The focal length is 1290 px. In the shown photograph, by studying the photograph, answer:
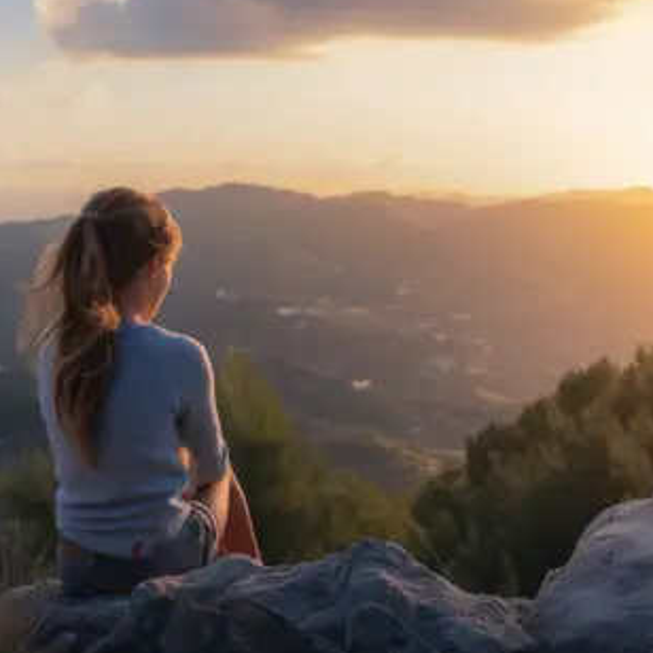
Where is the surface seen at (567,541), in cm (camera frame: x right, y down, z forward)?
(148, 134, 795)

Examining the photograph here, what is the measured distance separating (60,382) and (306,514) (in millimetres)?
5423

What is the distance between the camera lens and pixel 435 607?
137 inches

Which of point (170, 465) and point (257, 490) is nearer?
point (170, 465)

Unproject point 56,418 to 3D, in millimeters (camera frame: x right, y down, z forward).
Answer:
(-914, 315, 4295)

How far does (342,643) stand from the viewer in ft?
11.0

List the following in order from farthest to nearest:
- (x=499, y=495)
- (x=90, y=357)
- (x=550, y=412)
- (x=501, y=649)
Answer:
(x=550, y=412) → (x=499, y=495) → (x=90, y=357) → (x=501, y=649)

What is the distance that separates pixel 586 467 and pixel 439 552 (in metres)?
1.31

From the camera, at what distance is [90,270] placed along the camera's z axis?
4.20 m

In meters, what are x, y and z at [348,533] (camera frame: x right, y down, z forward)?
(0.16, 1.54, 9.49)

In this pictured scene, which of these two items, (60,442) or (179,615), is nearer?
(179,615)

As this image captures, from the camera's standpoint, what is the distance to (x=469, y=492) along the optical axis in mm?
10045

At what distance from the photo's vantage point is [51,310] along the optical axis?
4.33m

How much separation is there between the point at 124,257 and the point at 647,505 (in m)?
2.00

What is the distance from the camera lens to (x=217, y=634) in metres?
2.79

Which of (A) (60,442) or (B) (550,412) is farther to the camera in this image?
(B) (550,412)

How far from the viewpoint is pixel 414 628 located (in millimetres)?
3376

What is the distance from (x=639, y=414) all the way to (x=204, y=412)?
6.62 meters

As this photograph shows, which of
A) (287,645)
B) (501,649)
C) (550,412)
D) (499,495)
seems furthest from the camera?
(550,412)

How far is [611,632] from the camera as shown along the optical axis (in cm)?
352

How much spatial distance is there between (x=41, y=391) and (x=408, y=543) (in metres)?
5.66

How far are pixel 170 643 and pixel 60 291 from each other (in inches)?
68.6

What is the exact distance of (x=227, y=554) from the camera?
455 cm
